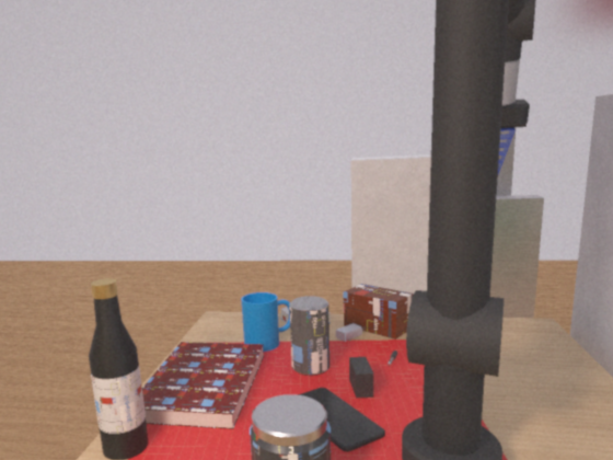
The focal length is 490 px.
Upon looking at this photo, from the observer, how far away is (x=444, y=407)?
55.0 centimetres

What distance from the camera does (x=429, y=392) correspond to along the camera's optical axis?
56.3cm

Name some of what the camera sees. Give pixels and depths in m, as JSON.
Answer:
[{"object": "box", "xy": [378, 310], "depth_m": 0.975}, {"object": "plug", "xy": [349, 332], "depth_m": 0.956}, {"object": "jar", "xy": [290, 453], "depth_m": 0.489}, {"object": "book", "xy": [201, 384], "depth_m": 0.743}]

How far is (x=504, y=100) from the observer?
36.91 inches

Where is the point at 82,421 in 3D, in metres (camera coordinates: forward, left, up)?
(2.325, 1.121, -0.958)

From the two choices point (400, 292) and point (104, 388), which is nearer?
point (104, 388)

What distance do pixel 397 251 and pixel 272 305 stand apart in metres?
1.158

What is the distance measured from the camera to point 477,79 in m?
0.482

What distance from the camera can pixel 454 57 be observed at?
48.5 cm

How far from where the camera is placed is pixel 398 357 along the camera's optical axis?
2.896 feet

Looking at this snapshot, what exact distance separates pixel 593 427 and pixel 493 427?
0.129 meters

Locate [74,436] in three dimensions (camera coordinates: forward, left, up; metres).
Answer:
(2.198, 1.099, -0.982)

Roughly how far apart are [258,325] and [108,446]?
363 millimetres

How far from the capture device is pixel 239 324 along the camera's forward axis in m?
1.053

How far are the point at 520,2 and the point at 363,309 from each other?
0.589m

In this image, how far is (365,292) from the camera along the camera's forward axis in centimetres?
100.8
